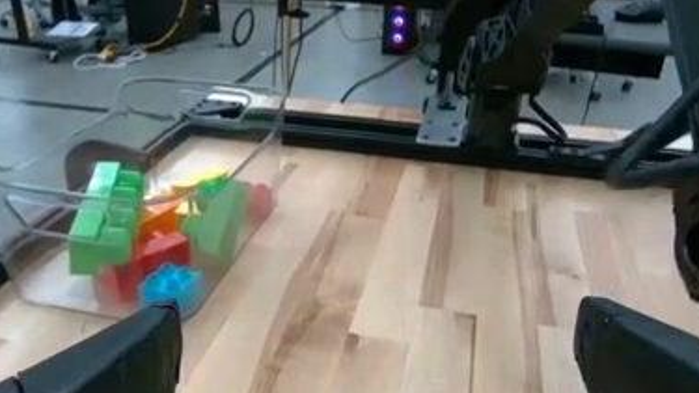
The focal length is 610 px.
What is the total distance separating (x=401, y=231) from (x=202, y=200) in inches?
7.83

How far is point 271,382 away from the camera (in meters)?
0.374

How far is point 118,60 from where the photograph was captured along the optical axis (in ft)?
13.557

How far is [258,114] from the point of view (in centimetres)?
73.7

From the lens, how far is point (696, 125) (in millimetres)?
269

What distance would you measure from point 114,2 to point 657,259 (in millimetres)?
4802

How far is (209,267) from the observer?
45.3 centimetres

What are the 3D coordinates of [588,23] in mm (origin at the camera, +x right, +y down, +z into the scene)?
(410, -298, 1061)

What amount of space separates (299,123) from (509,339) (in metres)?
0.427

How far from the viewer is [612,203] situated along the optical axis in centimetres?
61.6

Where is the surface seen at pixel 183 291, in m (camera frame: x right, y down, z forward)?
(-0.117, 0.067, 0.421)

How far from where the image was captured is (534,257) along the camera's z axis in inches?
20.46

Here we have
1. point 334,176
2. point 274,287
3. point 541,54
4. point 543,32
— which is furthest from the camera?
point 334,176

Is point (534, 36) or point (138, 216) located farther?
point (534, 36)

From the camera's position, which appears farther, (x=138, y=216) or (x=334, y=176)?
(x=334, y=176)

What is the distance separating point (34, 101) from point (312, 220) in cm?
333.6

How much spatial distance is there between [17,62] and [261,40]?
5.697 ft

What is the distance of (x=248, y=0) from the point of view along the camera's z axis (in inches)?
216.47

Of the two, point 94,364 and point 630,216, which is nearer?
point 94,364

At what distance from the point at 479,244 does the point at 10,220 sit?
0.371m

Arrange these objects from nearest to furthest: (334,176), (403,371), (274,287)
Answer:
1. (403,371)
2. (274,287)
3. (334,176)

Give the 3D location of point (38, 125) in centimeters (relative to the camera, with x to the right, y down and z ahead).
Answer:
(-160.6, -36.5, 306.5)

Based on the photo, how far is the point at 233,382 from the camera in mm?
373
